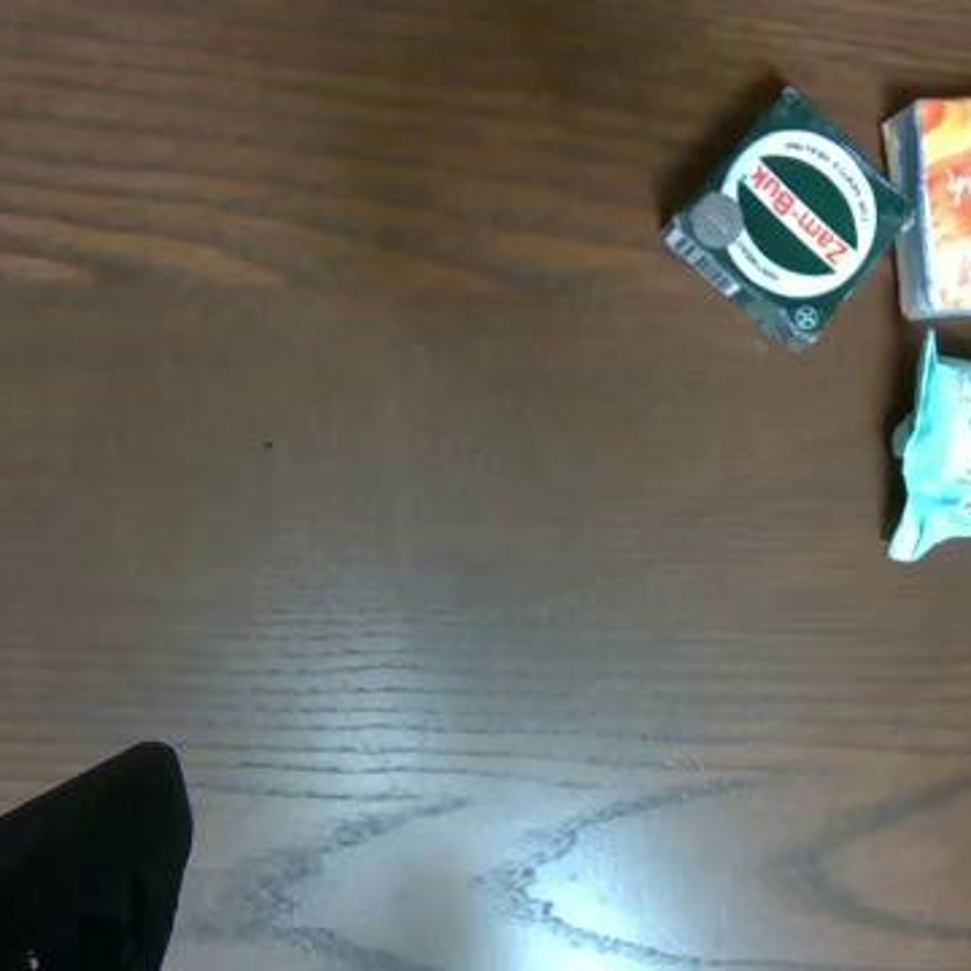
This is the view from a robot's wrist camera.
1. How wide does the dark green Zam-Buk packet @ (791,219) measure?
0.061 m
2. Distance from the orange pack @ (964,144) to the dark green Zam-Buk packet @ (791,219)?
0.066 m
